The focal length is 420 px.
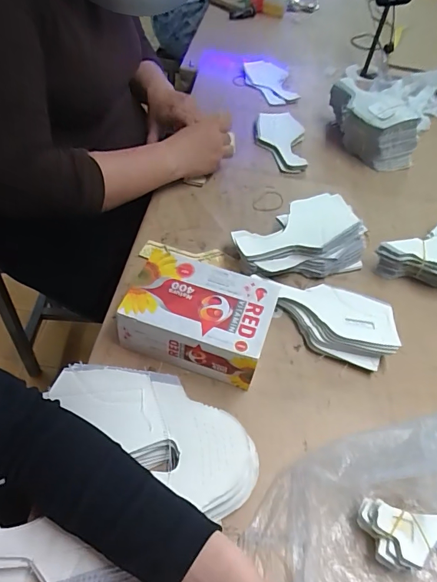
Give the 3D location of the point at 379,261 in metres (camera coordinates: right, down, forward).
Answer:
(0.222, -0.040, 0.598)

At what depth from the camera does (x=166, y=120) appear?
747 millimetres

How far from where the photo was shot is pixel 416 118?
0.72 meters

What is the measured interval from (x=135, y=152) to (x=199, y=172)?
0.10 metres

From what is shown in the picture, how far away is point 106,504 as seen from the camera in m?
0.32

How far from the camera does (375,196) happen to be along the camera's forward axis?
2.389 ft

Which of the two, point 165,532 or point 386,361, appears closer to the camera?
point 165,532

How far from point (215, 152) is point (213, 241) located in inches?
5.72

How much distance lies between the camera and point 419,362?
0.52 m

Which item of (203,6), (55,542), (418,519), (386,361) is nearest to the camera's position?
(55,542)

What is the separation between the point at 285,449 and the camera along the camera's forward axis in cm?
43.2

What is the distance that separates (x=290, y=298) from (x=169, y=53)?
1.19 meters

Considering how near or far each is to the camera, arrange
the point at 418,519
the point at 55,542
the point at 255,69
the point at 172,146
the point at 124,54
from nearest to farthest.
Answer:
1. the point at 55,542
2. the point at 418,519
3. the point at 172,146
4. the point at 124,54
5. the point at 255,69

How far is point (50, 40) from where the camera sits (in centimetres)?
57.5

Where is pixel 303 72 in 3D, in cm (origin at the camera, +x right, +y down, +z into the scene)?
(19.3, -49.7, 100.6)

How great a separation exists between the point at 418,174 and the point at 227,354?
1.761 feet

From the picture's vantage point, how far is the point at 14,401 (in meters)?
0.36

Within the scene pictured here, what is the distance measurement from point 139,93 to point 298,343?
56.9cm

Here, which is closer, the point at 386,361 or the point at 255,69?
the point at 386,361

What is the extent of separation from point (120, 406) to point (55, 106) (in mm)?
492

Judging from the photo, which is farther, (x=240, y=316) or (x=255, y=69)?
(x=255, y=69)

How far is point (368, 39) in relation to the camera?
3.738ft

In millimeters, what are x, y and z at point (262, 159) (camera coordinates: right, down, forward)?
(78, -234, 772)
